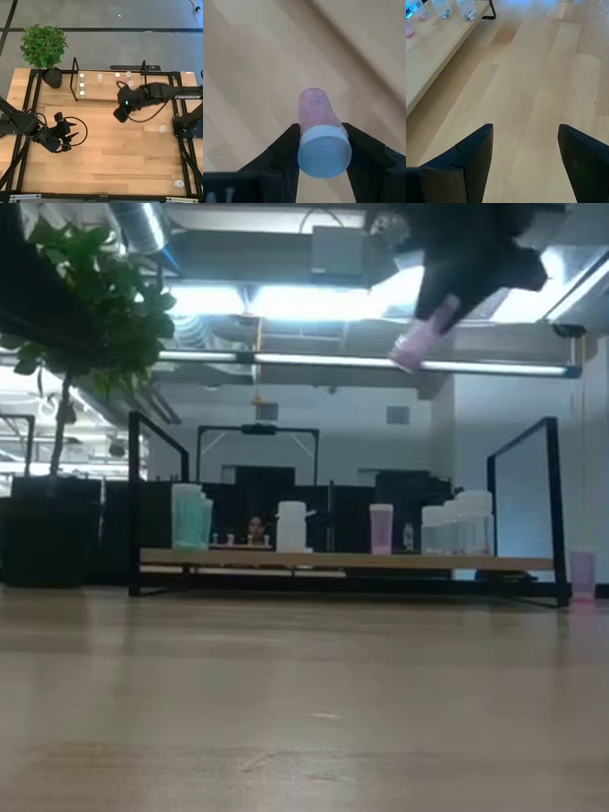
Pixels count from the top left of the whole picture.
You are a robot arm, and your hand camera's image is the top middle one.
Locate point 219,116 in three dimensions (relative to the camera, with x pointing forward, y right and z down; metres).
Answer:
(0.338, -0.157, 0.029)

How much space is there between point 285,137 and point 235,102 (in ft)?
0.925

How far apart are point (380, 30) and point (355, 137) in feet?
0.823

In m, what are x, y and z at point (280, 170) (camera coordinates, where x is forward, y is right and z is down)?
(0.057, -0.007, 0.021)

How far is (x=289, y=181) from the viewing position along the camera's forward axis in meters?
0.067

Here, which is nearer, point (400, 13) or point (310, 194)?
point (400, 13)

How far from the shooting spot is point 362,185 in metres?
0.076

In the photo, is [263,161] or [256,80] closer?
[263,161]

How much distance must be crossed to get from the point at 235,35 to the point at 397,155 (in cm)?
36.1

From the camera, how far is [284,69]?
33.5cm

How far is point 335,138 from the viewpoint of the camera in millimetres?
80

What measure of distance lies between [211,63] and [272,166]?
35.0 centimetres

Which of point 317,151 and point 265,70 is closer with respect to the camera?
point 317,151

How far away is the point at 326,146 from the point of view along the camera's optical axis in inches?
3.20

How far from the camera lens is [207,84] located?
347mm

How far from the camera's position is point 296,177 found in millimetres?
85

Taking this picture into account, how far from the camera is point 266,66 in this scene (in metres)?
0.339

